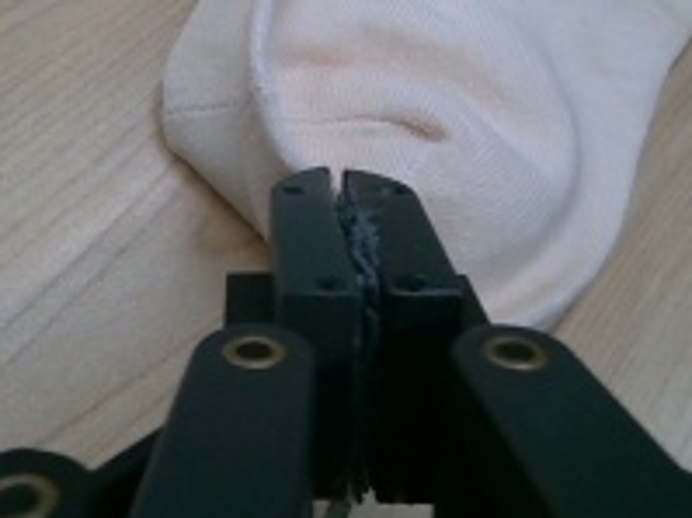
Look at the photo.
Input: Need depth of the spot at x=46, y=26 from the camera. (in centimetres)
Output: The spot at x=46, y=26 sits about 12.5 centimetres away.
Input: How far is the spot at x=325, y=8 from where the picture was taken, in centimetres?
Output: Approximately 12.1 centimetres.
Input: Could you estimate how far the spot at x=189, y=106 is from the camera, in centimetres?
Output: Roughly 11.3 centimetres from the viewpoint.
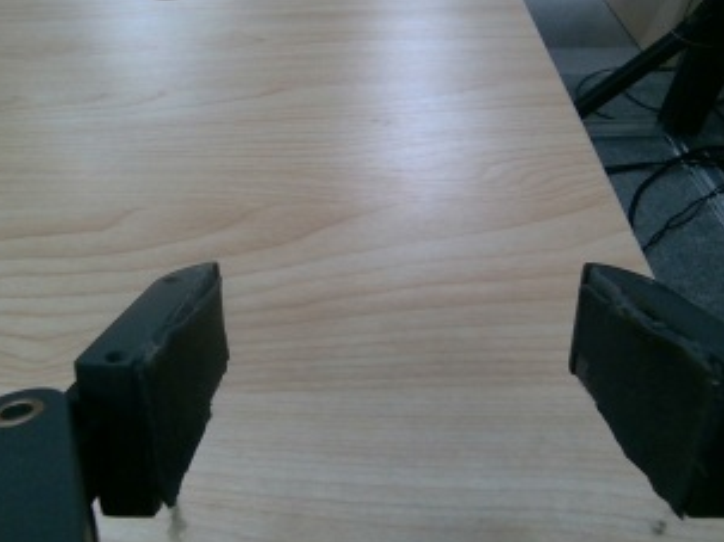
Input: Need depth of the spot at x=498, y=287 from the camera. (in centimetres)
Output: The spot at x=498, y=287 sits about 18.3 centimetres away.
Input: How far is the spot at x=44, y=158 from where the picture was taken, in centimetres?
Output: Approximately 24.6 centimetres.
Input: Could you estimate how far the spot at x=588, y=354 is from the camera, in centimetres?
Output: Roughly 9.1 centimetres from the viewpoint.
